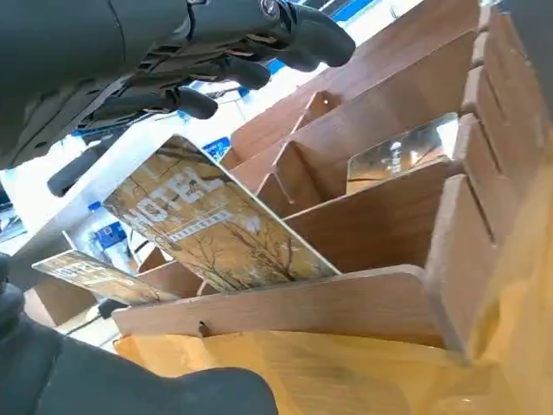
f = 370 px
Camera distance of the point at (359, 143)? 19.1 centimeters
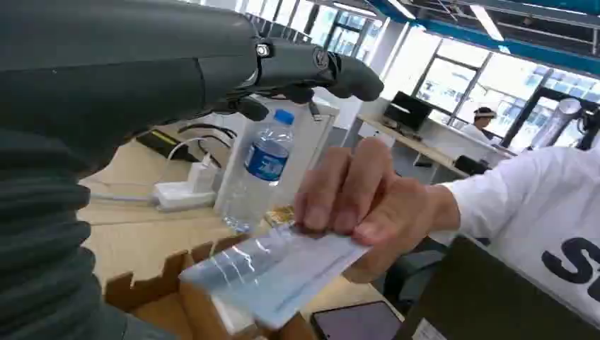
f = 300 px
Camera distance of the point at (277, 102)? 48.6 centimeters
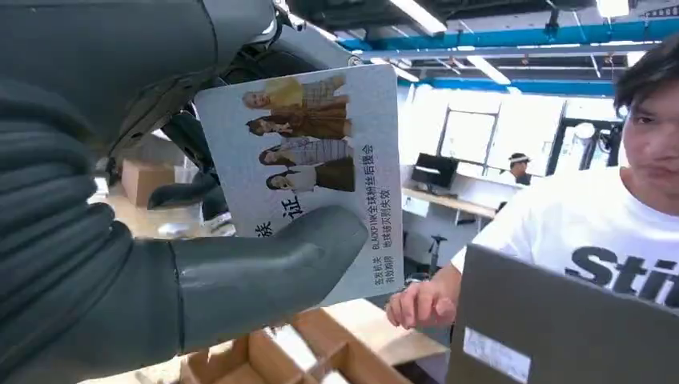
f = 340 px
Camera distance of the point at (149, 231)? 88.8 centimeters
